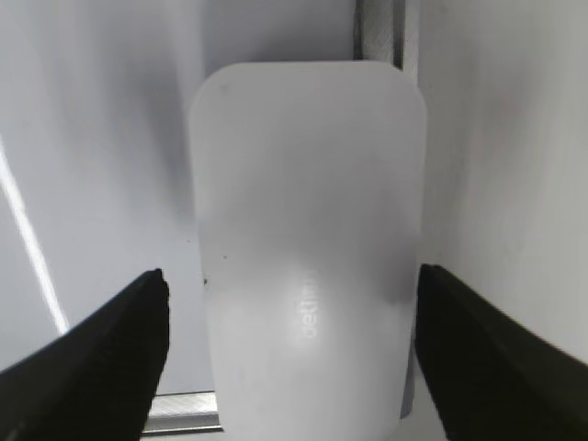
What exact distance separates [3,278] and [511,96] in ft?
0.657

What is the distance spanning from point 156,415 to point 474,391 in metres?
0.155

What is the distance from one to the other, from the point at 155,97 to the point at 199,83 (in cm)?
1.6

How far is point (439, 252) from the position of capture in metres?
0.182

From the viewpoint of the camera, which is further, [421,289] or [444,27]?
[444,27]

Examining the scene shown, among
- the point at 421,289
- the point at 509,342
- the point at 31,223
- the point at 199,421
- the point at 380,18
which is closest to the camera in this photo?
the point at 509,342

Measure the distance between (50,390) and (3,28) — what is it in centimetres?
12.3

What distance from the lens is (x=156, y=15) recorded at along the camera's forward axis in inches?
5.54

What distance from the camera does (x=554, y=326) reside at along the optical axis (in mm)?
196

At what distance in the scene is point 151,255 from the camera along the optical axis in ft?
0.561

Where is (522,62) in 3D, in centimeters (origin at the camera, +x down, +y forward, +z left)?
(-4.9, 15.7, -7.8)

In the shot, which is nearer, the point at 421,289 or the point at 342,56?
the point at 421,289

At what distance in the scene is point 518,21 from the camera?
5.98 inches

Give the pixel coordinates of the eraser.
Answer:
[309,231]

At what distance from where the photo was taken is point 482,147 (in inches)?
6.56

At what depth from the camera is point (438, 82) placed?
158mm

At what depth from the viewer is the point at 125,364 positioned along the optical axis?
93 mm

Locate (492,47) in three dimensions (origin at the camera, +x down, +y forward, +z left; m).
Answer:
(-0.053, 0.155, -0.067)
